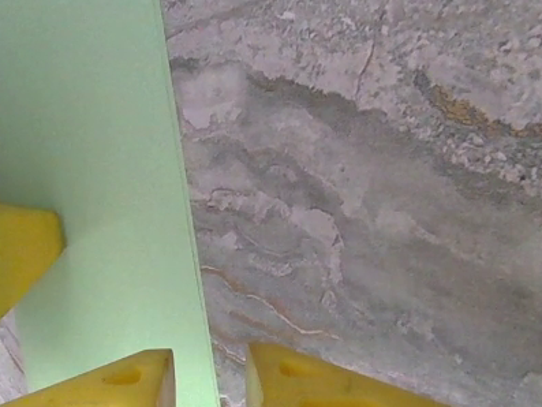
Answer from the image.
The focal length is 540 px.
Need to know: does aligning with the paper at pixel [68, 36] require a leftward move of the jaws? Write 1 for yes and 0 for no.
Answer: 1
How far away from the viewer does the paper sit?
Answer: About 17.9 centimeters.
Vertical misalignment, gripper frame, to the paper: how much and which way?
Answer: Up 3.6 centimeters.
